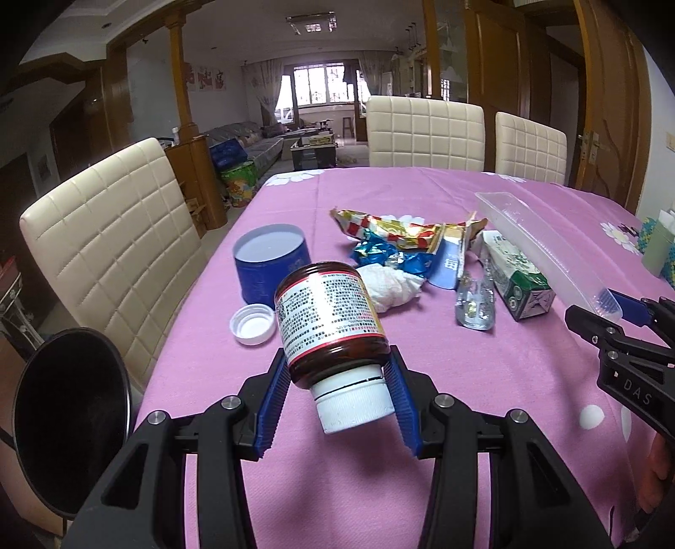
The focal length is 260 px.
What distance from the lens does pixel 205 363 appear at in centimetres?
19.3

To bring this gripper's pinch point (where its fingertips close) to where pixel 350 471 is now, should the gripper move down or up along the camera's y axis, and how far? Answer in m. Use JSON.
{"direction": "down", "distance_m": 0.075}

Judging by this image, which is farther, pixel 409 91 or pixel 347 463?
pixel 409 91

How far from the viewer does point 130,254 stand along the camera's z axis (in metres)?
0.37

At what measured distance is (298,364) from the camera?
9.5cm

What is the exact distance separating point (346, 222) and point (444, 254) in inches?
4.41

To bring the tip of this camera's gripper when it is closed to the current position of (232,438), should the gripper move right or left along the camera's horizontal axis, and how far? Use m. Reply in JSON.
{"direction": "left", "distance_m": 0.030}

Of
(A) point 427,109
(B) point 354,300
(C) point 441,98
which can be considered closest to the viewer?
(B) point 354,300

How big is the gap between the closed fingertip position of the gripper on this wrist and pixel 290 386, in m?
0.07

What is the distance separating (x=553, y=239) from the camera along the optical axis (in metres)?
0.17

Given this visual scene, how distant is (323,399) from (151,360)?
1.613 feet

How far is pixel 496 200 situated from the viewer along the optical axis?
221 mm

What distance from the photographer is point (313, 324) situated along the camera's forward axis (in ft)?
0.32

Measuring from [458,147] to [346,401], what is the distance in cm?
86.3

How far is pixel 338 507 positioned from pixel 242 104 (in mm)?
5901

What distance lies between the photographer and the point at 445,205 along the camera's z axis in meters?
0.40

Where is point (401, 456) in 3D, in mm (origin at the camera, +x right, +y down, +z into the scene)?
(39, 103, 131)

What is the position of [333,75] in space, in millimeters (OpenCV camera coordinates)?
(-95, -4481, 4140)

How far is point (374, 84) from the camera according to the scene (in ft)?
13.57

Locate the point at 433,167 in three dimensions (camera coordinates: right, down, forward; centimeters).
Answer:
(30.5, -38.6, 73.0)

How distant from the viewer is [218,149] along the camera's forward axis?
7.306ft

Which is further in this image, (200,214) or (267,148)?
(267,148)

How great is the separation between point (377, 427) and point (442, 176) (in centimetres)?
55.9

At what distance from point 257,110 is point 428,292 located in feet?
19.70

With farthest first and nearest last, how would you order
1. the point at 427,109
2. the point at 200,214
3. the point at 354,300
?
the point at 200,214 → the point at 427,109 → the point at 354,300

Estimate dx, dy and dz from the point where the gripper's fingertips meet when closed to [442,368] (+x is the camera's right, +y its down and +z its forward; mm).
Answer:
(78, 26, 46)

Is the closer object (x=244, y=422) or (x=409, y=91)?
(x=244, y=422)
